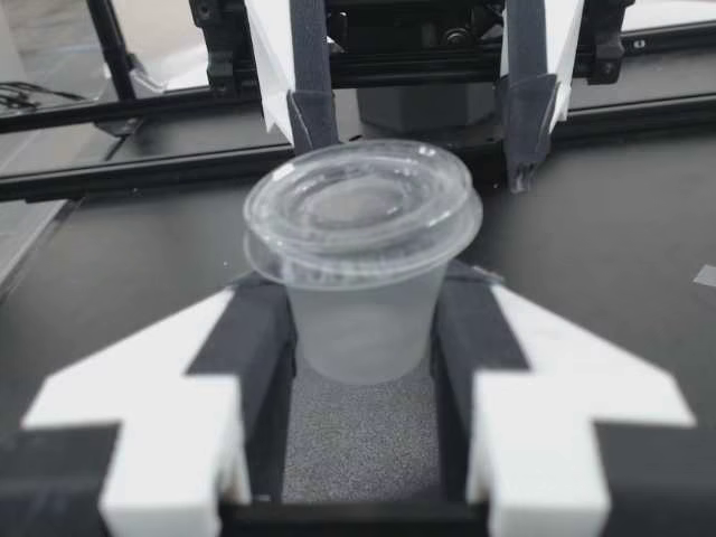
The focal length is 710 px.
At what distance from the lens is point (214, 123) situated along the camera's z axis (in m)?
0.714

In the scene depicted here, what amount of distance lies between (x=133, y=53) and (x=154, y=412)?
2.508ft

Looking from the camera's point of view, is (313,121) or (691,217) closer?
(313,121)

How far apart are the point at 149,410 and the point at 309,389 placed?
30.7 centimetres

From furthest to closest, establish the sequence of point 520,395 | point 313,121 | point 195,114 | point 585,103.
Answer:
point 195,114, point 585,103, point 313,121, point 520,395

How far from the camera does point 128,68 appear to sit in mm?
745

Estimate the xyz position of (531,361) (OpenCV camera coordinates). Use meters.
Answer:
(0.019, 0.009, 0.075)

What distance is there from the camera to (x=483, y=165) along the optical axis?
501 millimetres

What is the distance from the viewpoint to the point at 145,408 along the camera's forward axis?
0.067 m

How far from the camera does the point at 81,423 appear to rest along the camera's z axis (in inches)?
2.52

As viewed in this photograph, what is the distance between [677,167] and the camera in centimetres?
49.6

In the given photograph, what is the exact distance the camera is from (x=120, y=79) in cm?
74.6

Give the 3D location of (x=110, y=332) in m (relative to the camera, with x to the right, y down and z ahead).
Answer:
(-0.151, 0.033, 0.439)

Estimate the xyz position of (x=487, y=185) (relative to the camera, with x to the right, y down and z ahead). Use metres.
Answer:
(0.094, -0.067, 0.508)

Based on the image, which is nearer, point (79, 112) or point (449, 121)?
point (449, 121)

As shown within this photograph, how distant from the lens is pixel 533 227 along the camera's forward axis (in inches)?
17.99

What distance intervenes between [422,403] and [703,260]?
0.620 ft

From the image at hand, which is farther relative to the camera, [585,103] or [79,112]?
[79,112]

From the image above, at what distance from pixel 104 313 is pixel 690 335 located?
1.129 feet

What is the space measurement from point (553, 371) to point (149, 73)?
78.2cm

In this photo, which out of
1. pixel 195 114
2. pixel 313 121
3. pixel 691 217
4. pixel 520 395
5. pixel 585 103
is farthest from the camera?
pixel 195 114

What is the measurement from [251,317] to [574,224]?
0.395m

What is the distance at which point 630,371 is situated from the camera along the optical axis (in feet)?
0.236
